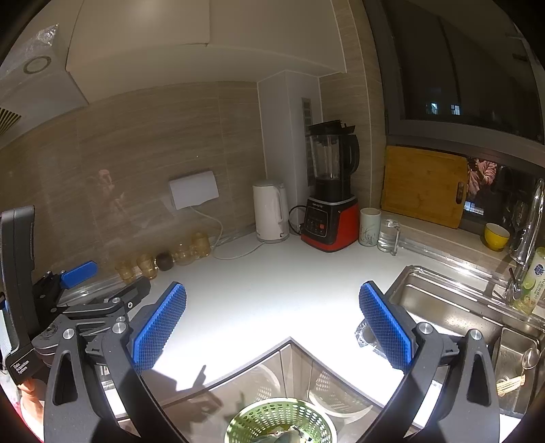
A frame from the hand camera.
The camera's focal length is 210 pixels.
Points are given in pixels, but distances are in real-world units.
Query: What is the direct line distance between point (305, 364) and point (201, 60)? Use a full sentence.
Result: The estimated distance from point (201, 60) to point (305, 364) is 92.0 centimetres.
Query: Let me check the distance from point (347, 375) to point (364, 112). Use a full sentence.
Result: The direct distance between point (347, 375) and point (364, 112) works out to 86.3 centimetres.
Query: What is the distance between the camera and point (347, 375)? Use a full sentence.
Result: From the viewpoint of this photo, point (347, 375) is 33.1 centimetres away.
